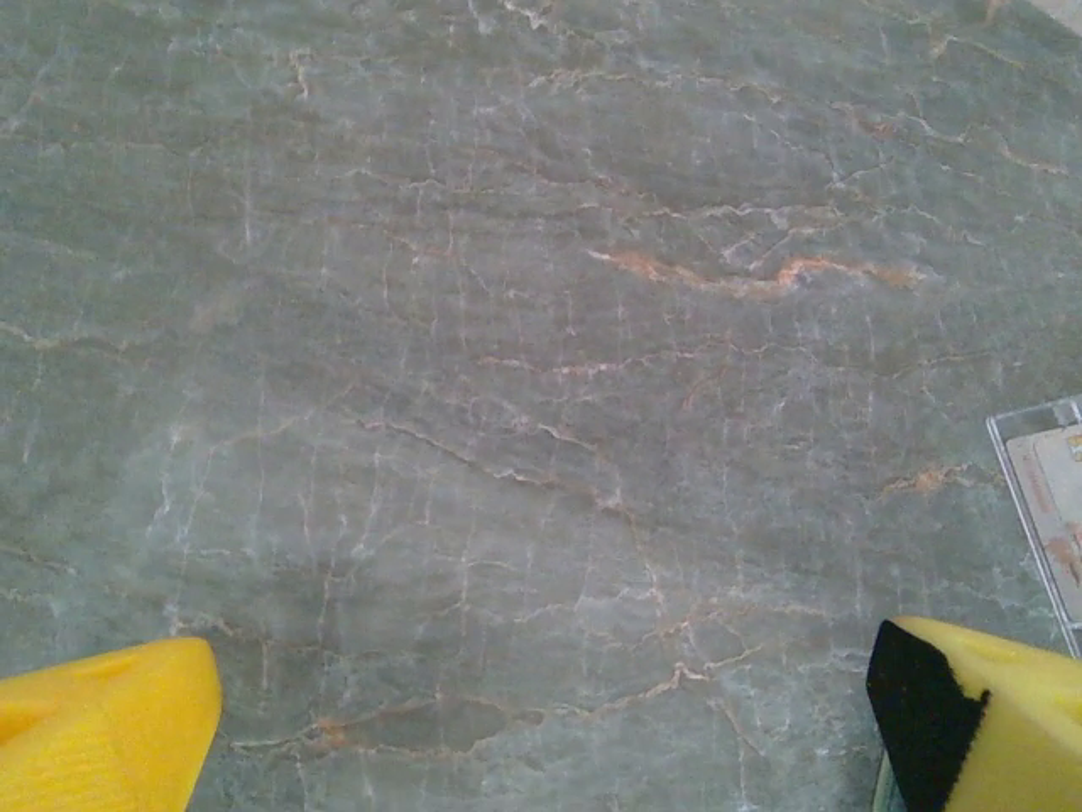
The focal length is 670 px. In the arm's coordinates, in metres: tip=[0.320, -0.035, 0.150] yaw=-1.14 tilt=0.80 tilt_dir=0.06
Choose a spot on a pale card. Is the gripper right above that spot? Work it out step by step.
Pale card: pixel (1049, 508)
Going straight down, the gripper lands at: (402, 623)
Error right in the image ≈ 0.293 m
Error up in the image ≈ 0.046 m
Image right, in the arm's axes = (cos(yaw), sin(yaw)) = (cos(-1.14), sin(-1.14)) = (0.418, -0.909)
Image up, in the arm's axes = (-sin(yaw), cos(yaw)) = (0.909, 0.418)
Move = error right × image right + error up × image up = 0.293 × (0.418, -0.909) + 0.046 × (0.909, 0.418) = (0.164, -0.247) m
Target = tip + move = (0.320, -0.035) + (0.164, -0.247) = (0.484, -0.282) m
Distance to move = √(0.164² + (-0.247)²) = 0.296 m
Lined up (within 0.02 m)? 0.296 ≥ 0.02, so no
